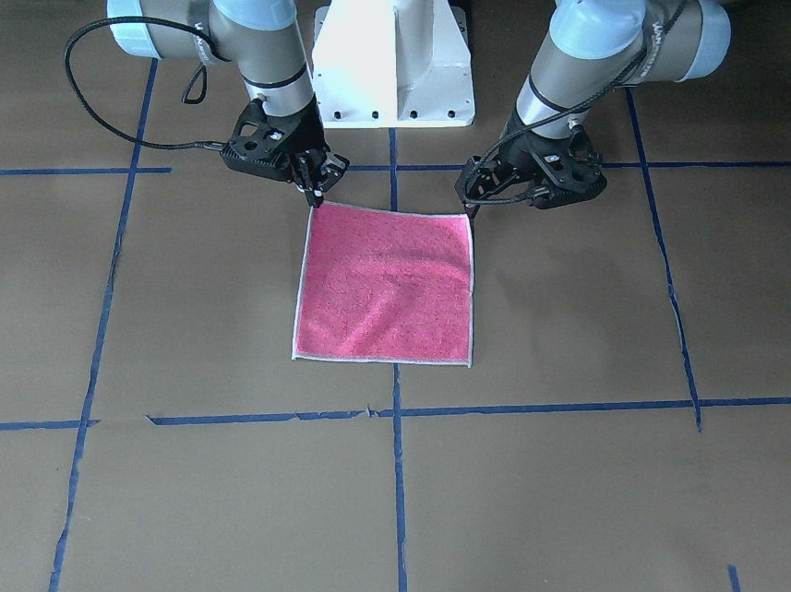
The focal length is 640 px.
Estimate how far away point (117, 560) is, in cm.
74.9
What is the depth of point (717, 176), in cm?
101.8
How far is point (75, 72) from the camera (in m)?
1.053
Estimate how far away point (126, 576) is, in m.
0.745
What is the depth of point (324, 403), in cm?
83.8
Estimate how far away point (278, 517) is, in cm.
77.6
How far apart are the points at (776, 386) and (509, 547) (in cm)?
43.5
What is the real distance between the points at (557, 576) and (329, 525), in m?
0.279
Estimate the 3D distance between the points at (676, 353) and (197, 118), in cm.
81.6
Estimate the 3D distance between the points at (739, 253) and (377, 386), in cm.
58.0
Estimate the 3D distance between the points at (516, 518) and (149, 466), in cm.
46.1
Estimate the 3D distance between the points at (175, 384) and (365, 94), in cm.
54.8
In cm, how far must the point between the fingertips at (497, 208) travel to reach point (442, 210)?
13.6
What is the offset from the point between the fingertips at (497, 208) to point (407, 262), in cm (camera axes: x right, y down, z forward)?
-12.4, 6.4, 6.3
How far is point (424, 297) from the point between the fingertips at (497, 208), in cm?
15.9
